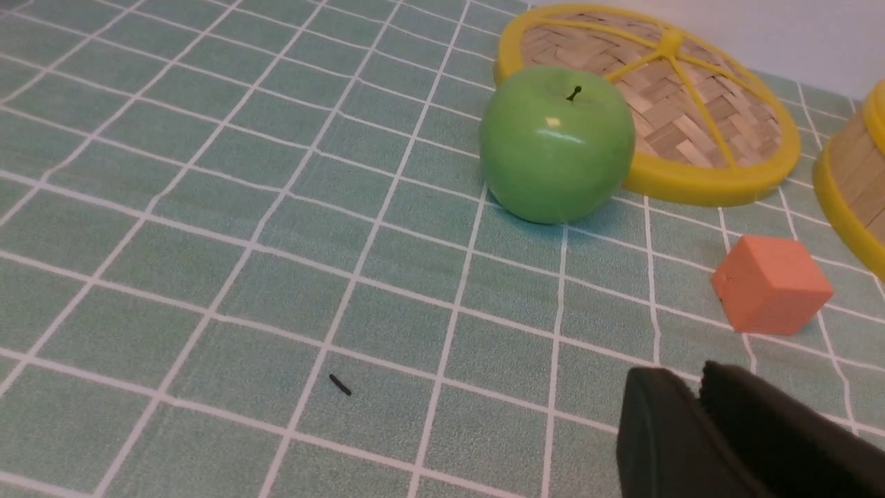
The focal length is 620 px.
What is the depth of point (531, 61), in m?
0.40
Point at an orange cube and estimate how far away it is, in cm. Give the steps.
Position in the image: (772, 289)
Edges: (737, 242), (798, 330)
Span in pixels = √((798 - 737)² + (330 - 242)²) = 107 px
Real span ≈ 5.4 cm
Distance from the camera = focal length · real span / span in pixels = 620 · 5.4 / 107 = 31.3 cm
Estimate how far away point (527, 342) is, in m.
0.28
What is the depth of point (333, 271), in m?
0.28
